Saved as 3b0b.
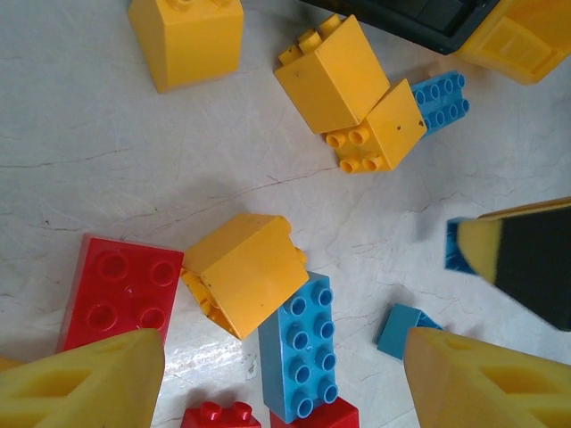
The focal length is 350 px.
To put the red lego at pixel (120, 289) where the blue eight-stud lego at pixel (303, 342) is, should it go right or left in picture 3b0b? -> right
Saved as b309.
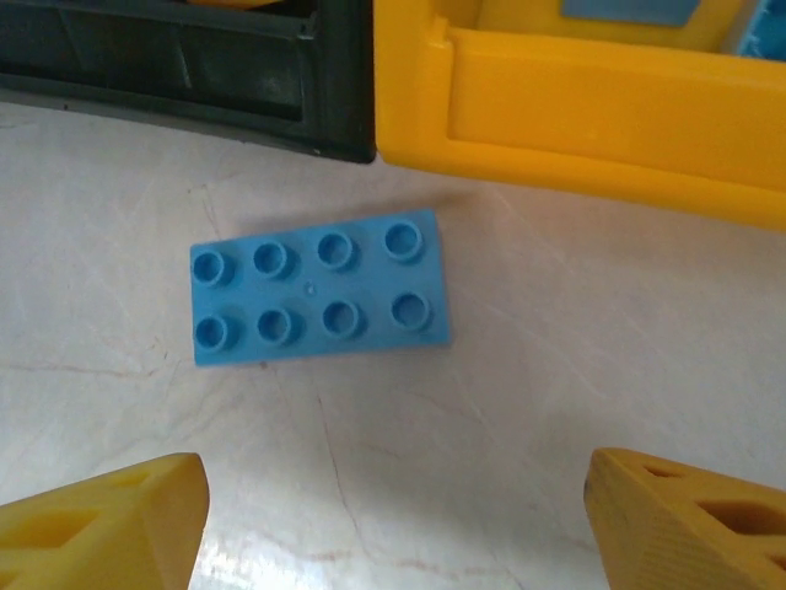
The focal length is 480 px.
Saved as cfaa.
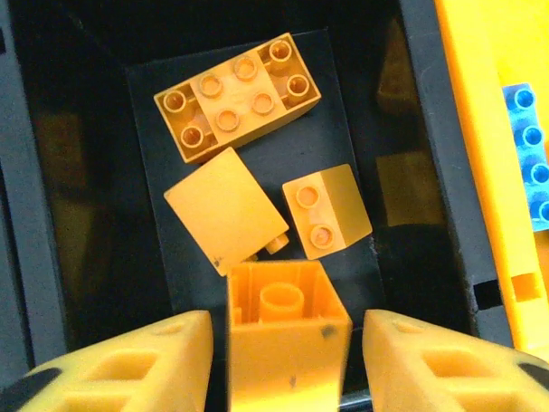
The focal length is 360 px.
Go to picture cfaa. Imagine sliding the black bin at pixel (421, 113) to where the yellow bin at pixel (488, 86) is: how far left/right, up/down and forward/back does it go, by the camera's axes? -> right 0.016 m, up 0.006 m, back 0.004 m
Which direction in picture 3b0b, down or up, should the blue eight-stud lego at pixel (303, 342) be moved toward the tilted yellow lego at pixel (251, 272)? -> up
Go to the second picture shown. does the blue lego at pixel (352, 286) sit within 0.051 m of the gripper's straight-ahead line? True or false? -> true
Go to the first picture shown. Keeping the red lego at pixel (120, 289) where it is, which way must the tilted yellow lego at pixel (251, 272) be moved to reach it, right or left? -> left
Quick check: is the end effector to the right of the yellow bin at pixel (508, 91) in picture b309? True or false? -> false
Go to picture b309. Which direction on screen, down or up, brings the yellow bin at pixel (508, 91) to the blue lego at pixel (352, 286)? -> down
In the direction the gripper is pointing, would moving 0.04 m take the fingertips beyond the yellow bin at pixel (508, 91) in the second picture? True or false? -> true
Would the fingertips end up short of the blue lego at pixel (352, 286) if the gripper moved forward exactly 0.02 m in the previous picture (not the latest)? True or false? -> true
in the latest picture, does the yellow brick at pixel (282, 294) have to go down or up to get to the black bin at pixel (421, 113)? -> up
